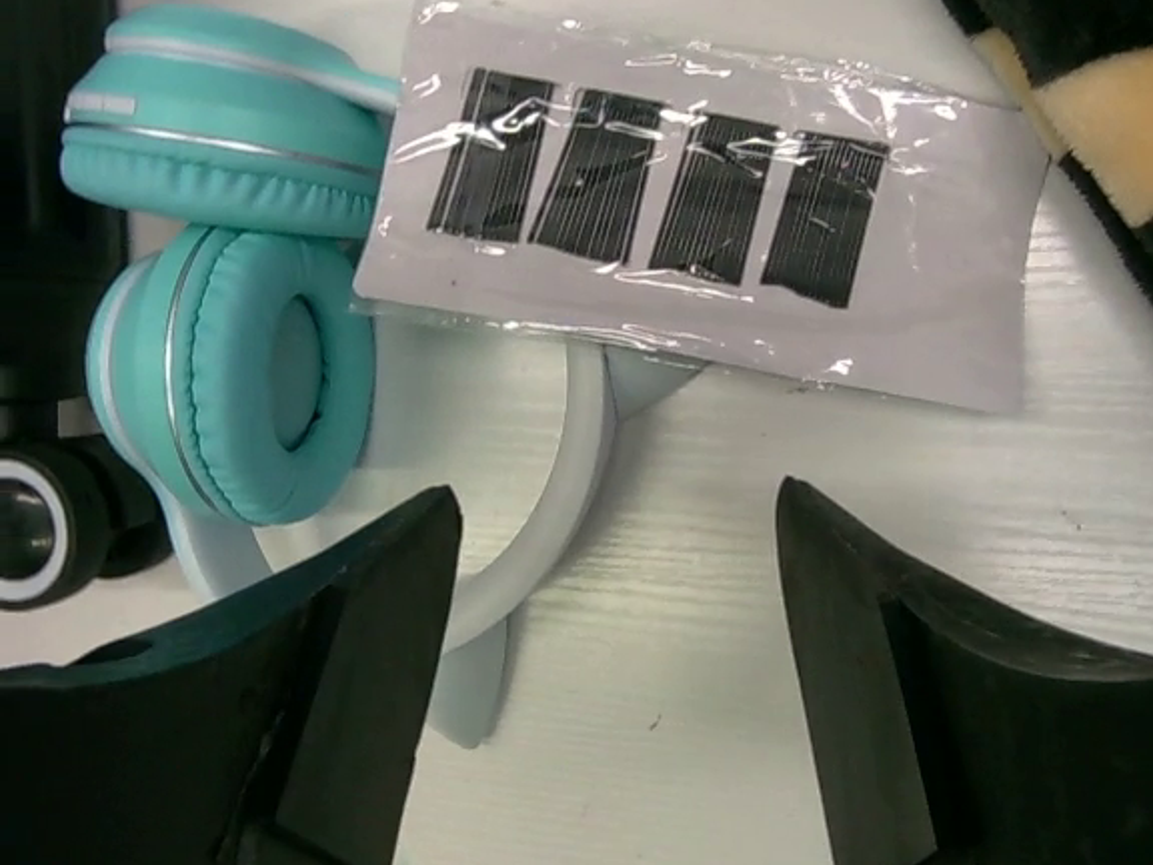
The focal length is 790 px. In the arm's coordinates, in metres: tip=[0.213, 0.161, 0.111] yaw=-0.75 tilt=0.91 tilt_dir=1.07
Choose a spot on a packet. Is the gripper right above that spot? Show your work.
Packet: pixel (701, 217)
Spot straight below the gripper: (717, 467)
Offset right in the image ≈ 0.002 m
Offset up in the image ≈ 0.066 m
Image right, in the arm's axes = (cos(yaw), sin(yaw)) = (cos(-0.75), sin(-0.75)) = (0.732, -0.682)
Image up, in the arm's axes = (-sin(yaw), cos(yaw)) = (0.682, 0.732)
Move = offset right * image right + offset up * image up = 0.002 * (0.732, -0.682) + 0.066 * (0.682, 0.732) = (0.046, 0.047) m
Goal = tip + move = (0.213, 0.161) + (0.046, 0.047) = (0.259, 0.208) m
Distance to move = sqrt(0.046^2 + 0.047^2) = 0.066 m
Lined up (within 0.02 m)? 0.066 >= 0.02, so no
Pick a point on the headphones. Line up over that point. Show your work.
Headphones: pixel (241, 377)
Spot straight below the gripper: (717, 467)
Offset right in the image ≈ -0.108 m
Offset up in the image ≈ 0.026 m
Image right, in the arm's axes = (cos(yaw), sin(yaw)) = (cos(-0.75), sin(-0.75)) = (0.732, -0.682)
Image up, in the arm's axes = (-sin(yaw), cos(yaw)) = (0.682, 0.732)
Move = offset right * image right + offset up * image up = -0.108 * (0.732, -0.682) + 0.026 * (0.682, 0.732) = (-0.061, 0.093) m
Goal = tip + move = (0.213, 0.161) + (-0.061, 0.093) = (0.152, 0.254) m
Distance to move = sqrt((-0.061)^2 + 0.093^2) = 0.111 m
Lined up before moving (within 0.02 m)? 0.111 >= 0.02, so no
